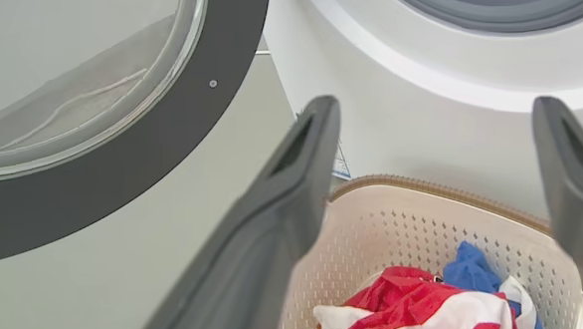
pixel (549, 308) range from camera	49 cm.
the door at (231, 29) range from camera	52 cm.
pixel (228, 260) range from camera	8 cm.
pixel (569, 153) range from camera	8 cm.
pixel (389, 25) range from camera	52 cm.
pixel (41, 273) range from camera	90 cm.
d(the door at (231, 29), pixel (41, 273))	57 cm.
pixel (266, 283) depth value	8 cm.
